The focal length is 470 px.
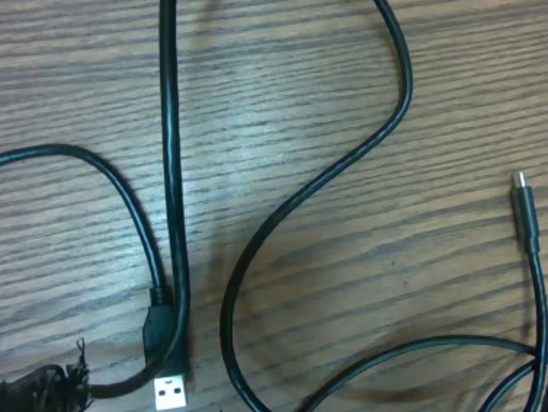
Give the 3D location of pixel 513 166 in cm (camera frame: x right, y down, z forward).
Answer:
(11.0, -1.8, 20.6)

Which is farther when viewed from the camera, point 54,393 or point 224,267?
point 224,267

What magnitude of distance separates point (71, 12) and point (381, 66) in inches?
5.12

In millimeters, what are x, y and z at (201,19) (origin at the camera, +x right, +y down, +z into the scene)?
(-30, -78, 202)

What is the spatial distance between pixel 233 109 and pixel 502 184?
12.4 centimetres

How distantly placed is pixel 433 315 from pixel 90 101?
0.562 ft

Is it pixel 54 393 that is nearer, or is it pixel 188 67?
pixel 54 393

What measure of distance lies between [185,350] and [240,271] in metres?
0.040

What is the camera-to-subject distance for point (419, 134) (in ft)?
0.672

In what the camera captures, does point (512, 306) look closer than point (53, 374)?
No

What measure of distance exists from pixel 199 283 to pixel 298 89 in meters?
0.092

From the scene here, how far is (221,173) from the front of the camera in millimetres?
201

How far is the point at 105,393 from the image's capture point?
0.642 feet

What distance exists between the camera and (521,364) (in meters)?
0.204

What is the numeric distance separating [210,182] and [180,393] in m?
0.086

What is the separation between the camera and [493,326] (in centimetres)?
20.4

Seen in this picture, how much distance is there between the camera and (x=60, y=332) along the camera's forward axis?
0.197 metres

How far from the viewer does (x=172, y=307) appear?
0.192m

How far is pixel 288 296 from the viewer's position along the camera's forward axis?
0.658 feet

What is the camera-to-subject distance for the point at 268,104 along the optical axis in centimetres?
20.2

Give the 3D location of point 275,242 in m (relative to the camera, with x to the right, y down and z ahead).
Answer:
(0.001, 0.015, 0.201)
